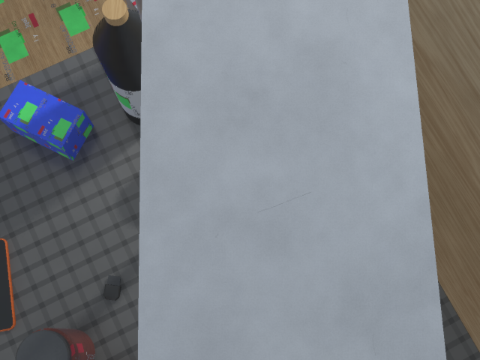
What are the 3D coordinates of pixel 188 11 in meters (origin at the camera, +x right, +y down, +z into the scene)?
(-0.032, -0.105, 0.382)

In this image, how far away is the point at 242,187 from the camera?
35.5 centimetres

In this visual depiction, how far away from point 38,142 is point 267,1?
28.60 inches

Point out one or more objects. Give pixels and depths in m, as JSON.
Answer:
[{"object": "plug", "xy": [112, 288], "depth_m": 0.959}]

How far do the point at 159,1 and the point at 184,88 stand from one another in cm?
6.1

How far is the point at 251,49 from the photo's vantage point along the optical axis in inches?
14.81

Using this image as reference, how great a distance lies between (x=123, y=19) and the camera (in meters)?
0.752

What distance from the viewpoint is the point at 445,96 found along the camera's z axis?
3.418ft

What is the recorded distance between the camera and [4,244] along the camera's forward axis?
38.49 inches

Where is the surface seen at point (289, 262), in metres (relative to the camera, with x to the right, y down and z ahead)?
(0.028, 0.046, 0.344)

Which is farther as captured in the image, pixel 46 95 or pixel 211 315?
pixel 46 95

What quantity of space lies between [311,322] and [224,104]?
0.137 m

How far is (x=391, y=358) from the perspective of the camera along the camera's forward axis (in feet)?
1.090

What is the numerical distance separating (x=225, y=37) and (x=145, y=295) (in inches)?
6.44

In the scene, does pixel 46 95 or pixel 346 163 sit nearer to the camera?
pixel 346 163

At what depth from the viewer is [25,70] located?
200.2cm

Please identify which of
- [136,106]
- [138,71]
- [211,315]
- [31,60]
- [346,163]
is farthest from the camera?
[31,60]

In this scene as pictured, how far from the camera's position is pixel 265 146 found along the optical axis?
1.184 ft
